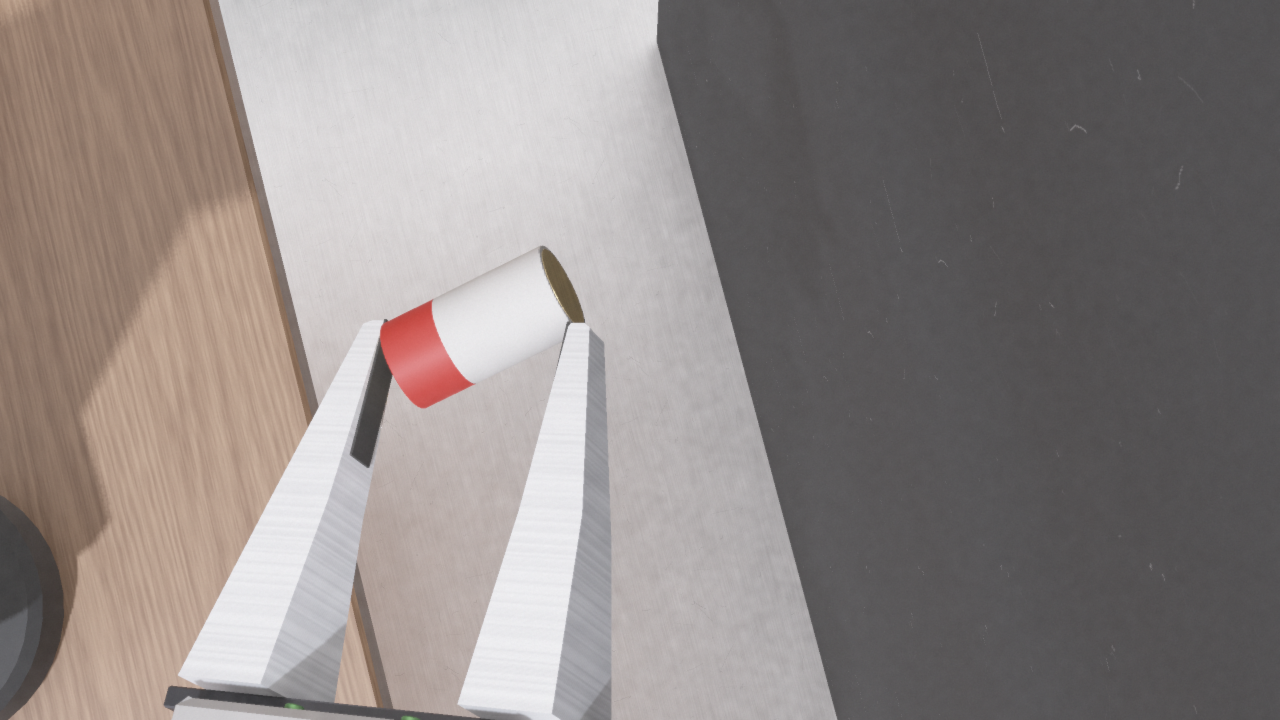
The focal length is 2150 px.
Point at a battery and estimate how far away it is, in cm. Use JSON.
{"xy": [480, 327], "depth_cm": 57.2}
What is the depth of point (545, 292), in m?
0.568
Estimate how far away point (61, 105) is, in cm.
77.2
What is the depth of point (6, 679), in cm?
71.8
